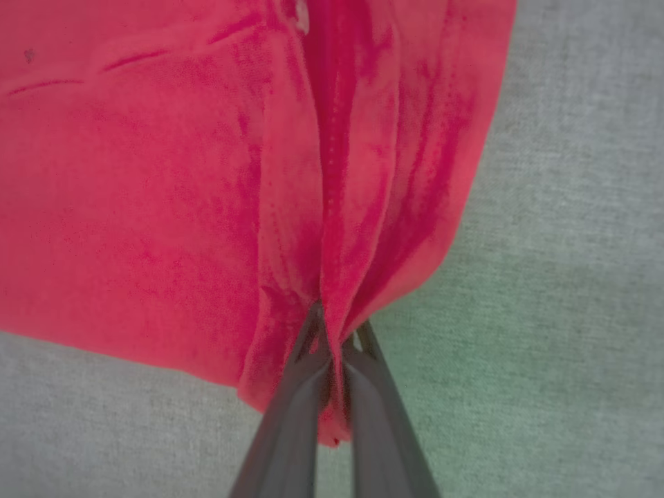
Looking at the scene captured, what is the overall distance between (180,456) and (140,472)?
0.94 inches

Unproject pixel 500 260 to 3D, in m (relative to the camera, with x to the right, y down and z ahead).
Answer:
(0.054, 0.004, 0.110)

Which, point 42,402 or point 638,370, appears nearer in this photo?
point 638,370

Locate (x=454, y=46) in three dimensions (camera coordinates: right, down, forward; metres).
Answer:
(0.035, -0.057, 0.096)

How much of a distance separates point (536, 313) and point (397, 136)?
71 mm

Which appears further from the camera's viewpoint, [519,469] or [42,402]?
[42,402]

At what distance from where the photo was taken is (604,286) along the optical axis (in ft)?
0.346

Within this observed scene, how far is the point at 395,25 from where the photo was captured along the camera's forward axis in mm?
96

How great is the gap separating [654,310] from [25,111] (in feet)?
0.734

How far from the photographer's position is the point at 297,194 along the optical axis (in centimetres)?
10.2

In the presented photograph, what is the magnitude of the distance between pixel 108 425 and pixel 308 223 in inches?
4.99

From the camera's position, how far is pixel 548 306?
108mm

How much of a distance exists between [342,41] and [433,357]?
103mm

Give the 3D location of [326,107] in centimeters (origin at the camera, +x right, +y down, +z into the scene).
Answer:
(-0.2, -4.2, 10.1)

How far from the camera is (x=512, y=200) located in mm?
108

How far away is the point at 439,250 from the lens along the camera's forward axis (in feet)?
0.325

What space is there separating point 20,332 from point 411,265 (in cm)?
15.4

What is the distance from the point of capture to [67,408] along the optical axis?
0.470 ft

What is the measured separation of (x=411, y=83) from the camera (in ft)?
0.318

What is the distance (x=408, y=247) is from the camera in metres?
0.099

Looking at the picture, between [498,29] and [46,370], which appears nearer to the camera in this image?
[498,29]
